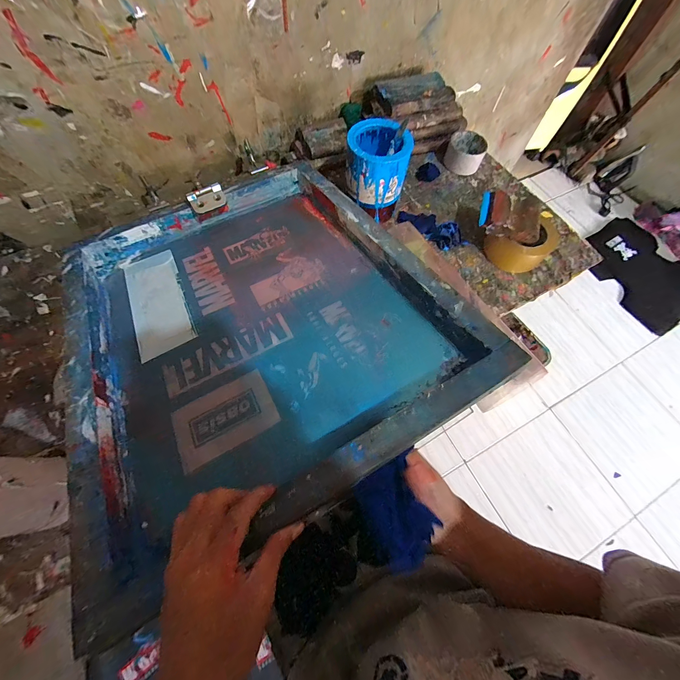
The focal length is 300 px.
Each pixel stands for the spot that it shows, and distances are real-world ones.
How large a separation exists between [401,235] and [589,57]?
150.0 centimetres

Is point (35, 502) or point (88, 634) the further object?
point (35, 502)

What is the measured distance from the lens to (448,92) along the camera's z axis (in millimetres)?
635

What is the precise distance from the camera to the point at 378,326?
0.397 meters

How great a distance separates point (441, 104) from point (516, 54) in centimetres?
35.8

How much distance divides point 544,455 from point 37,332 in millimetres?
1417

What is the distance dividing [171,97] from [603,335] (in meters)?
1.620

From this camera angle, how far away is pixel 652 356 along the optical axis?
1.213 m

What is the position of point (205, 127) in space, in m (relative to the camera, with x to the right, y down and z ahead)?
(-0.259, -0.407, 0.568)

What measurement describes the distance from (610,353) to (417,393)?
1.345 metres

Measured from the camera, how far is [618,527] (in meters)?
0.966

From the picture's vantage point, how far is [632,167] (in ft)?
4.779

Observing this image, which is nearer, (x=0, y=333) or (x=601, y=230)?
(x=0, y=333)

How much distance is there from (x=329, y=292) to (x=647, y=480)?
1357 millimetres

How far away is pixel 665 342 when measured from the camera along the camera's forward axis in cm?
123.2

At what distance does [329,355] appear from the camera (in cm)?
37.9

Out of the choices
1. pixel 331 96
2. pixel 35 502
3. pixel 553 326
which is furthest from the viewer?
pixel 553 326

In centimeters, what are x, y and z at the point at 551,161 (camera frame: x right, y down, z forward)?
(117.9, -99.2, 164.9)

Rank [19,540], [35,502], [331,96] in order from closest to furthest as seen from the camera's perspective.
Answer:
[35,502] → [19,540] → [331,96]

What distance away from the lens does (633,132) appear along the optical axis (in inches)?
56.50

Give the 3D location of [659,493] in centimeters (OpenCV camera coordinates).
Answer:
(109.7, 52.6, 101.9)

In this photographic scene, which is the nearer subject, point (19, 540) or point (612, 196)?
point (19, 540)

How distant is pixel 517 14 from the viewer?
67.5 centimetres
